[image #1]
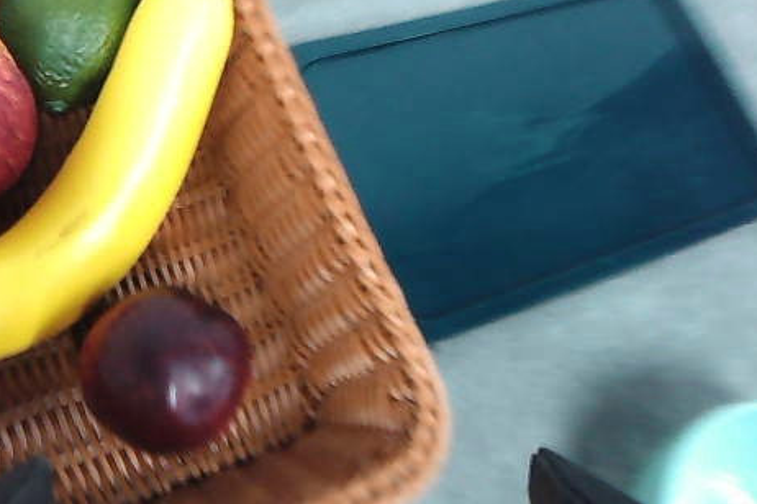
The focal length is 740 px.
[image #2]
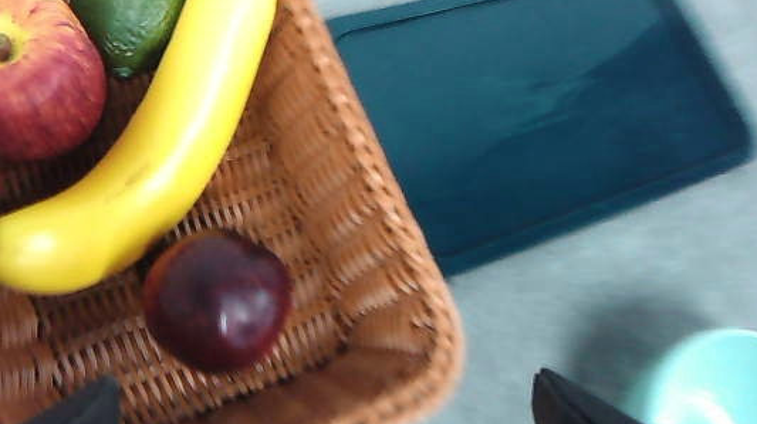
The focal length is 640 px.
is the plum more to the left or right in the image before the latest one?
left
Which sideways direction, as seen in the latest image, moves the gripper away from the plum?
right
